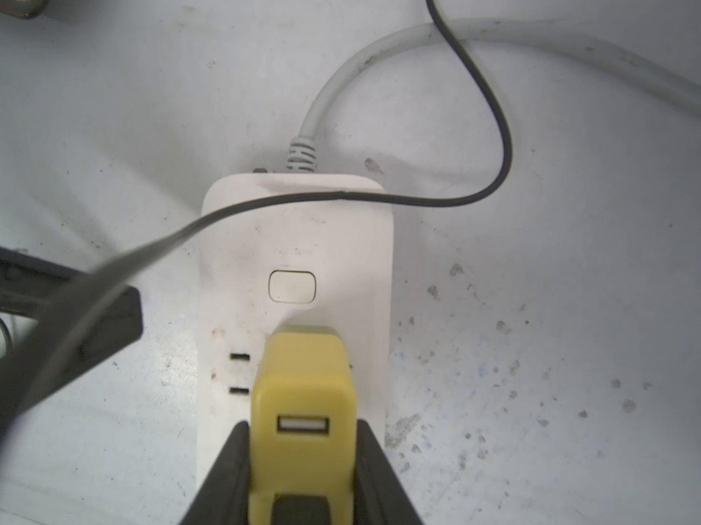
If I'm looking through this camera, how far away is the yellow plug block at (x=302, y=375), in mm? Roughly is fine. About 75 millimetres
Tell me how far into the scene point (x=214, y=351) sits, measured from the camera. Answer in mm. Roughly is fine. About 113 millimetres
What distance separates point (x=232, y=224) from the camera, in mm? Roughly is fine. About 111 millimetres
Who's farther from the camera here, point (x=171, y=496) or point (x=372, y=227)? Point (x=171, y=496)
